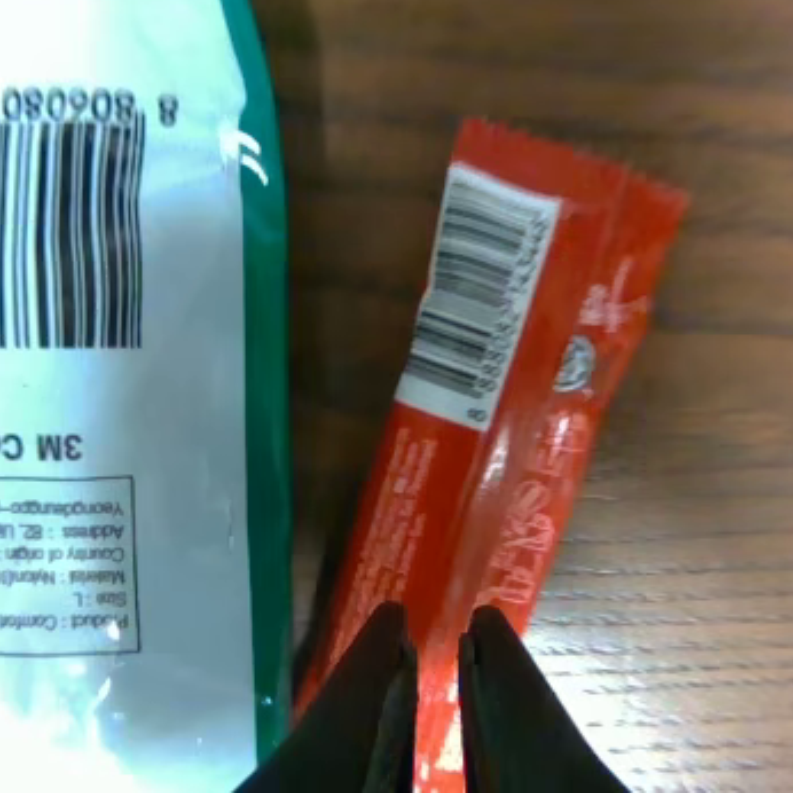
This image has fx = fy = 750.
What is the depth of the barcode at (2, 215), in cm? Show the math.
Real size ≈ 2.8 cm
Edge pixels: (2, 122), (2, 347)
Size in pixels = 347 − 122 = 225 px
Depth = focal length × real size / size in pixels = 750 × 2.8 / 225 = 9.3 cm
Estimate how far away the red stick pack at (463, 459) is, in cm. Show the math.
Real size ≈ 2.9 cm
Edge pixels: (386, 435), (576, 495)
Size in pixels = √((576 − 386)² + (495 − 435)²) = 199 px
Depth = focal length × real size / size in pixels = 750 × 2.9 / 199 = 10.9 cm
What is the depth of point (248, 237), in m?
0.092
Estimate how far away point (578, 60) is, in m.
0.106
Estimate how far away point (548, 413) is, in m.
0.102
